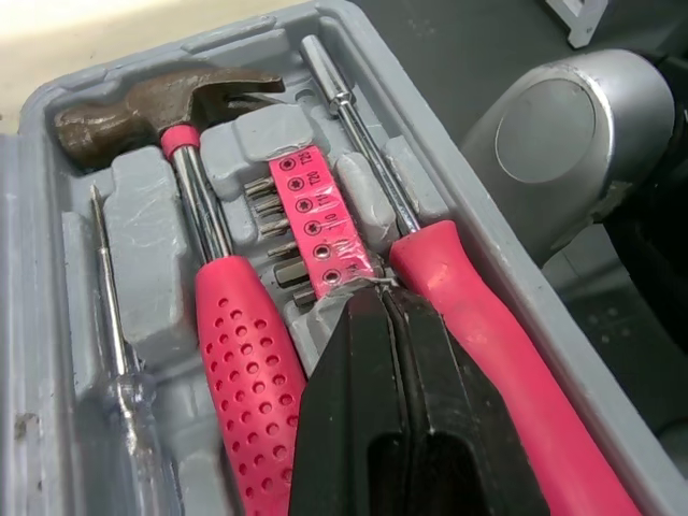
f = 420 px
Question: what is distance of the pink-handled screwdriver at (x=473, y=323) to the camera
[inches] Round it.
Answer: 3 inches

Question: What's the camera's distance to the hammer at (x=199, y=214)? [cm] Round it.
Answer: 12 centimeters

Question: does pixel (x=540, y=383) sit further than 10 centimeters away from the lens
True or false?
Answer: false

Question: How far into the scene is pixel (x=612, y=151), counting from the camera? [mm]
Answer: 204 millimeters

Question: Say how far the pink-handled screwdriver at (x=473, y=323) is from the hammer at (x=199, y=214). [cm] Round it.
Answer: 8 centimeters

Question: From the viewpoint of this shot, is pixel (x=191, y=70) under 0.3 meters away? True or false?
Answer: true

